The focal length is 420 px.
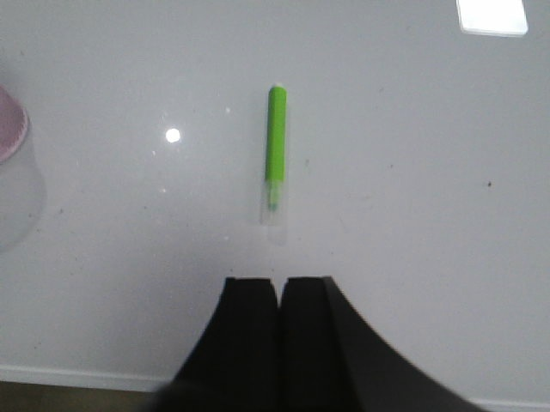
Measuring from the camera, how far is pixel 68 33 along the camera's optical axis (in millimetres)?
415

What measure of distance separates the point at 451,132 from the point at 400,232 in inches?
4.29

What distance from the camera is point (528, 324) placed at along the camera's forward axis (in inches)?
12.26

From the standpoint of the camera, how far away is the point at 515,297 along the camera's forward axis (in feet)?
1.048

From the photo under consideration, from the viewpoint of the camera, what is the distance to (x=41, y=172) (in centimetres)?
35.3

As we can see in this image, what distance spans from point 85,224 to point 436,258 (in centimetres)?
27.6

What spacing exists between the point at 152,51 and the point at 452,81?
286 millimetres

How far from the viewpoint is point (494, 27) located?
1.402 feet

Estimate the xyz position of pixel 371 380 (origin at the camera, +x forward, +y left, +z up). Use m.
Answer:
(0.075, -0.017, -0.033)

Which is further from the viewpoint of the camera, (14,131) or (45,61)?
(45,61)

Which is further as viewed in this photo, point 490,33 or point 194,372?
point 490,33

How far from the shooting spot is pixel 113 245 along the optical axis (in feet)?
1.081

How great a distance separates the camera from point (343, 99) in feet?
1.278

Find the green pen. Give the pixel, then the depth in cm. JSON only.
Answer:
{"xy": [275, 150], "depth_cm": 36.2}

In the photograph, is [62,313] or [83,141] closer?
[62,313]

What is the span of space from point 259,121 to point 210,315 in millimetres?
172

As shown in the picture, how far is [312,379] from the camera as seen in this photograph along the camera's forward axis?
81 mm

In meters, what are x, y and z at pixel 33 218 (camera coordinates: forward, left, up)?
(0.337, 0.188, -0.018)
